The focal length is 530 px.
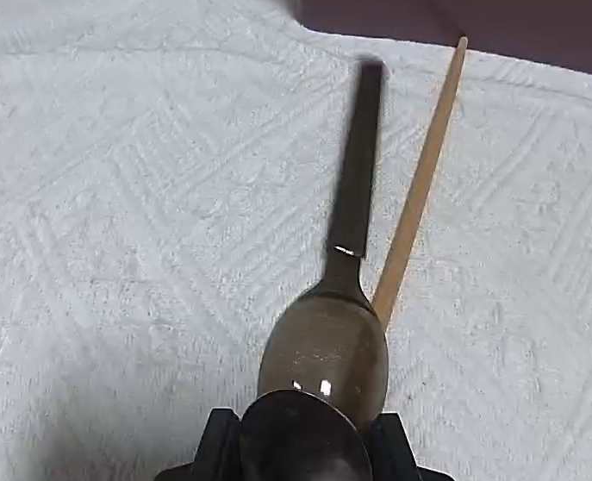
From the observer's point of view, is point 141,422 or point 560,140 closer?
point 141,422

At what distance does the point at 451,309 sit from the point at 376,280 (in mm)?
24

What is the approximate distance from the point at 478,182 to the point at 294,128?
0.233 ft

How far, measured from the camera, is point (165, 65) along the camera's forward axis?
222mm

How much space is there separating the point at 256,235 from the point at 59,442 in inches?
3.31

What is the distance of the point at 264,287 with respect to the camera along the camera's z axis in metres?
0.152

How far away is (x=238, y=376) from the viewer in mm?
134

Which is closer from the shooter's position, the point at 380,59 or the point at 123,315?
the point at 123,315

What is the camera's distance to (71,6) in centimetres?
26.4

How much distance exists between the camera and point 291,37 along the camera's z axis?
24.0 centimetres

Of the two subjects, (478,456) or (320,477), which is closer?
(320,477)

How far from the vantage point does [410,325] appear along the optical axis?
14.6cm

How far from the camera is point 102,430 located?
0.401ft

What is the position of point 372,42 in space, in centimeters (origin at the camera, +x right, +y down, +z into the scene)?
(3.7, -9.6, 24.2)

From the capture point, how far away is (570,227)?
6.85 inches

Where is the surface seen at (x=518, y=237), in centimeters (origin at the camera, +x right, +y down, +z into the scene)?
(7.5, -0.2, 16.9)

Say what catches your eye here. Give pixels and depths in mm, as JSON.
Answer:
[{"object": "steel spoon", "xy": [313, 461], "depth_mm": 98}, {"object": "wooden chopstick", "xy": [426, 171], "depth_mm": 186}, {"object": "black-handled spoon", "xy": [332, 341], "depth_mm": 125}, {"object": "white towel", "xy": [41, 237], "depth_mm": 160}]

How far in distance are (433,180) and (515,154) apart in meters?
0.043
